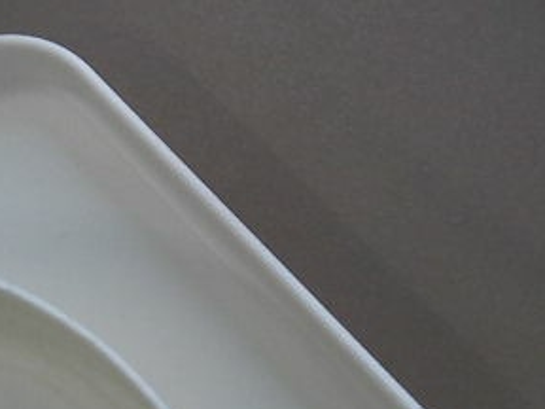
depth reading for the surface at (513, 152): 20 centimetres
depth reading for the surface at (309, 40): 22 centimetres
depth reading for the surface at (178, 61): 22 centimetres
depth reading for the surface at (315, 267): 20 centimetres
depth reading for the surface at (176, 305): 20 centimetres
